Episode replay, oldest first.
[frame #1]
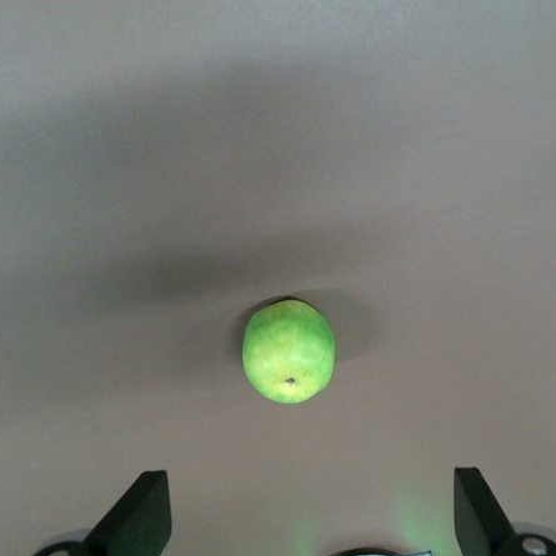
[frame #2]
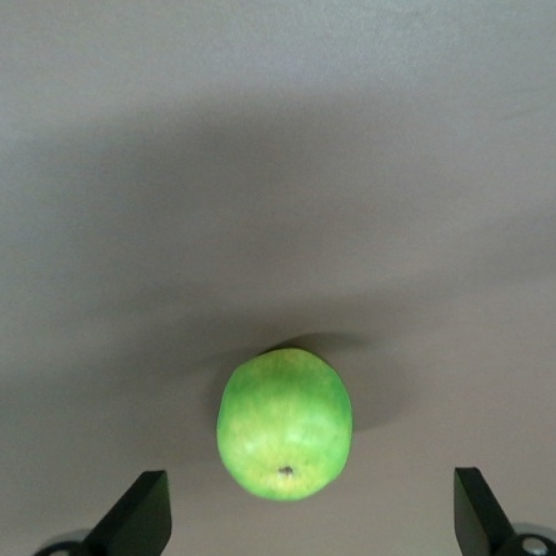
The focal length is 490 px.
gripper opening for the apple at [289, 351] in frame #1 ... 3.1 in
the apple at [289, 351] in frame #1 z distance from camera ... 14.8 in
